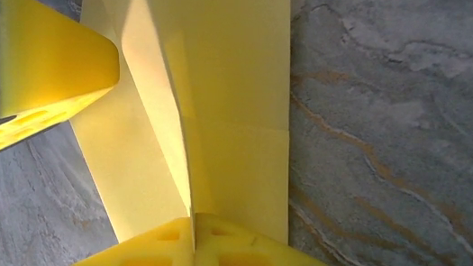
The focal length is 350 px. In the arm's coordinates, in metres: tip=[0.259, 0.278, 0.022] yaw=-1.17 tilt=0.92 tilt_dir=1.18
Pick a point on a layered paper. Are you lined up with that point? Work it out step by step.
Layered paper: pixel (226, 19)
Spot straight below the gripper: (211, 229)
Gap right in the picture ≈ 0.013 m
Gap up in the picture ≈ 0.056 m
Picture right, in the arm's axes = (cos(yaw), sin(yaw)) = (cos(-1.17), sin(-1.17)) = (0.390, -0.921)
Picture up, in the arm's axes = (-sin(yaw), cos(yaw)) = (0.921, 0.390)
Move = gap right · picture right + gap up · picture up = 0.013 · (0.390, -0.921) + 0.056 · (0.921, 0.390) = (0.057, 0.010) m
New position = tip + move = (0.259, 0.278) + (0.057, 0.010) = (0.316, 0.288) m
Length of the move = √(0.057² + 0.010²) = 0.058 m
Lined up (within 0.02 m)? 0.058 ≥ 0.02, so no
